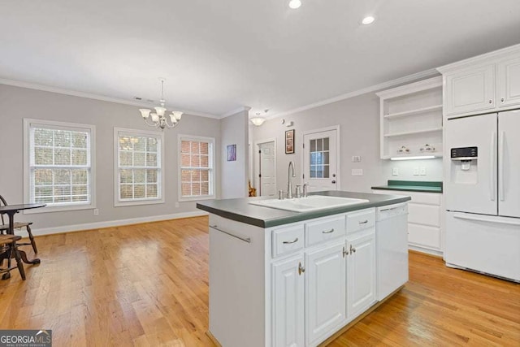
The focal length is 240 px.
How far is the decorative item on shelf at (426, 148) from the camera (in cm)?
364.1
